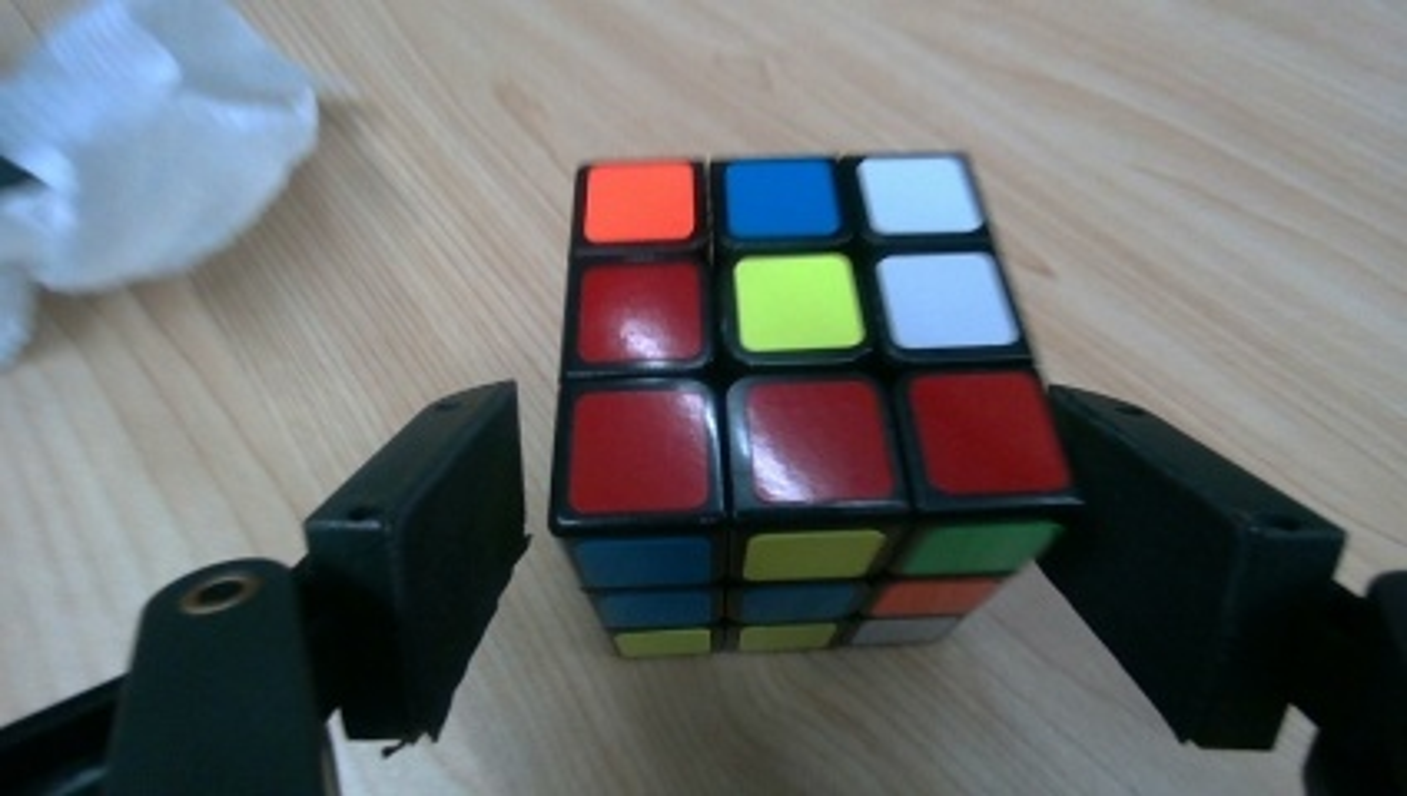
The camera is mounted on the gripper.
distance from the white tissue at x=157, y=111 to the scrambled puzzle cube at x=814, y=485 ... 0.15 m.
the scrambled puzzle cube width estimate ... 0.05 m.
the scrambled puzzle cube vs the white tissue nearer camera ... The scrambled puzzle cube.
